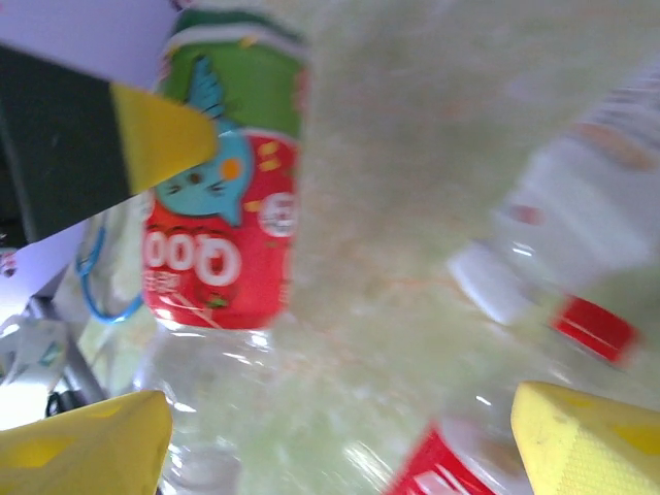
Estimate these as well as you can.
To set a sponge in the same half of the image as the white-capped bottle located at column 578, row 206, should the robot put it in the left or right half?
right
After spinning the image a full circle, would the red cap located at column 593, row 328 lie right or left of centre?
right
Taking image rows numbered from the bottom, is the row of the red cap located at column 593, row 328 minus the row of the white-capped bottle located at column 578, row 206 negative or positive?
negative
